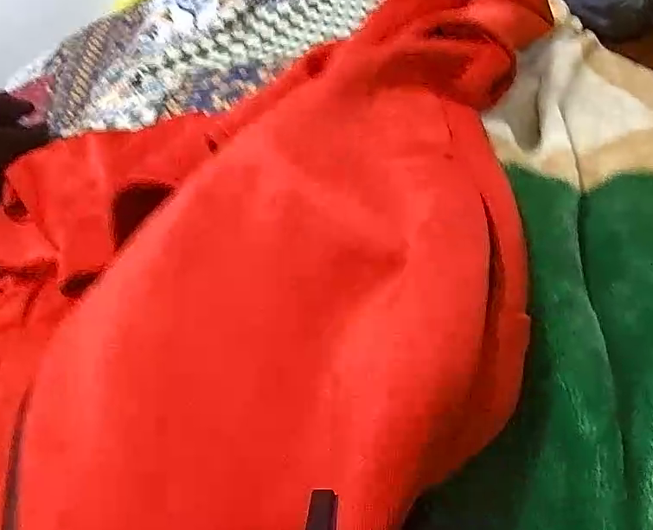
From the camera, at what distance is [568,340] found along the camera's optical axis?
134mm

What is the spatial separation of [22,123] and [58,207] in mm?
173

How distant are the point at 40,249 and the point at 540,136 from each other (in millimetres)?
361

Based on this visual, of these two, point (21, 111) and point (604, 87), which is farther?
point (21, 111)

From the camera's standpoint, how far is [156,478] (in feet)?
0.43

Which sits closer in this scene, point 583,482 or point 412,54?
point 583,482

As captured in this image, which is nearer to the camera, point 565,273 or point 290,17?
point 565,273

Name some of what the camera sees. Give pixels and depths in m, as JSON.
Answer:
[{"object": "fleece blanket", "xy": [650, 360], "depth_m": 0.127}]

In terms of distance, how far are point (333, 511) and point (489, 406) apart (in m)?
0.04

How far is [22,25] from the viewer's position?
52.41 inches

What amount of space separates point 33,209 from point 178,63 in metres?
0.25

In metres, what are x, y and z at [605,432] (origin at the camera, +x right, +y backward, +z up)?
(0.069, -0.115, -0.039)

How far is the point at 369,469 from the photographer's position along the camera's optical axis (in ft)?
0.31

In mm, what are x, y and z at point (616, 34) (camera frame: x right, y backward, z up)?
(724, -1159, 645)

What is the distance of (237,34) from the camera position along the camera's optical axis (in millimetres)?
604

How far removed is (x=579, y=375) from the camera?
0.13 m

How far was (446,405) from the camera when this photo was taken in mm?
101

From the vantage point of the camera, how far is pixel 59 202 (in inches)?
15.71
